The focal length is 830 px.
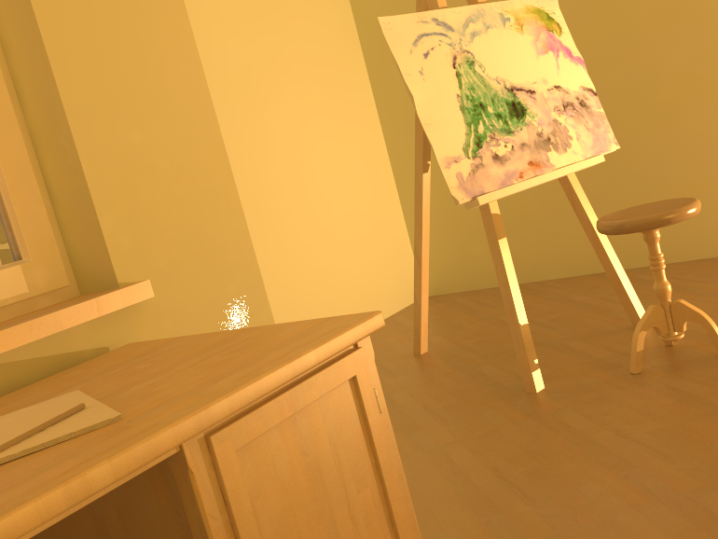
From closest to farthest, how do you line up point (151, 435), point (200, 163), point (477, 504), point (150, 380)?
point (151, 435)
point (150, 380)
point (200, 163)
point (477, 504)

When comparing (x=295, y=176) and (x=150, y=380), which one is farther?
(x=295, y=176)

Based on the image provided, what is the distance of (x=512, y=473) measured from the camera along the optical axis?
7.79 feet

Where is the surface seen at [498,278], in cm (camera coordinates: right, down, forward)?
(52, 3, 311)

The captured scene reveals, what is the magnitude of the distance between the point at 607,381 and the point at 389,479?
1779 millimetres

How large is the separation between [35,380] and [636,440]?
5.42 feet

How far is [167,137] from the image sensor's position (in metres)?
2.01

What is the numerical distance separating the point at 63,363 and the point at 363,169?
11.9 feet

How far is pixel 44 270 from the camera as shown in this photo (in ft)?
5.98

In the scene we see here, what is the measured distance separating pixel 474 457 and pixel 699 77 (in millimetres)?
2700

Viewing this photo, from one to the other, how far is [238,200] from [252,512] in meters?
1.20

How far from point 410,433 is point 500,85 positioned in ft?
4.52

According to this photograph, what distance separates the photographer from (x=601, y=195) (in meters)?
4.72

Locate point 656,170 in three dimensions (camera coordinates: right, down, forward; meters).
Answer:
(1.59, -0.53, 4.52)

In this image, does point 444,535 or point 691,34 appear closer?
point 444,535

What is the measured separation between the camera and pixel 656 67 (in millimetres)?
4399

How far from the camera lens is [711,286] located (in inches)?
153

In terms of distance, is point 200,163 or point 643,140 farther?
point 643,140

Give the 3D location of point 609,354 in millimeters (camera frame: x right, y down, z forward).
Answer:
(974, 334, 3251)

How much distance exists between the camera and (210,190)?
210 centimetres

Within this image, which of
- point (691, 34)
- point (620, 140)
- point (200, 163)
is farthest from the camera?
point (620, 140)

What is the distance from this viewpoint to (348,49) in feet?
17.1

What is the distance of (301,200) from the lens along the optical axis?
4.62 metres
